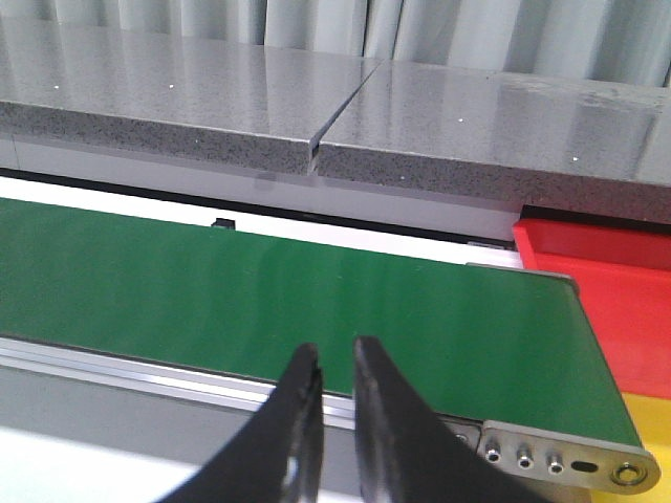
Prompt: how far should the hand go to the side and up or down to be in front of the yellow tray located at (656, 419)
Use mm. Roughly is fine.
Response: Right: 202 mm, down: 152 mm.

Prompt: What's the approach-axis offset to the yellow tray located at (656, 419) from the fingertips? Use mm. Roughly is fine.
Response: 173 mm.

